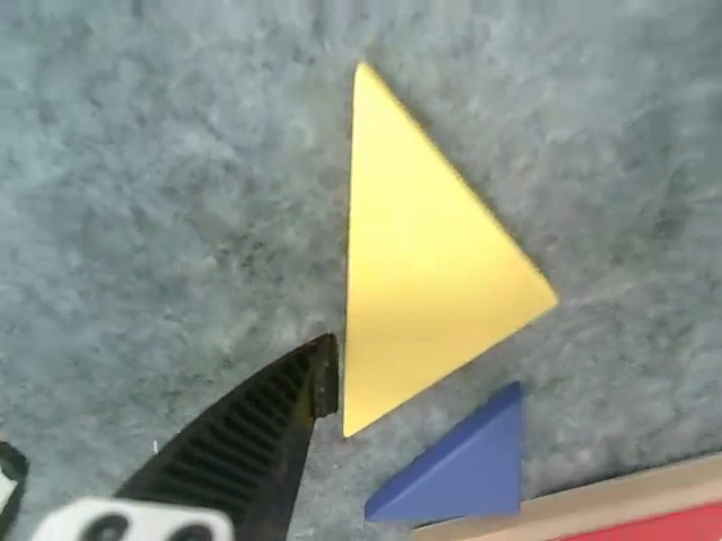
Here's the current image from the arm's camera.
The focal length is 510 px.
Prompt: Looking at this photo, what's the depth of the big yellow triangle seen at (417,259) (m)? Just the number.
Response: 0.117

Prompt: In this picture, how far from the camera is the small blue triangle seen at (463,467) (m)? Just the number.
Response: 0.152

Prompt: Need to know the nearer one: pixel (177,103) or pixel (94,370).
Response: pixel (177,103)

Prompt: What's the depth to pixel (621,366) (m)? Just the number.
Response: 0.142

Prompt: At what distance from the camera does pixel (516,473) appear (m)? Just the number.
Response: 0.153

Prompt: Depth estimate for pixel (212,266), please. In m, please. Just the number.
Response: 0.128

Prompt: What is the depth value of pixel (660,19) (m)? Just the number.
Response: 0.101

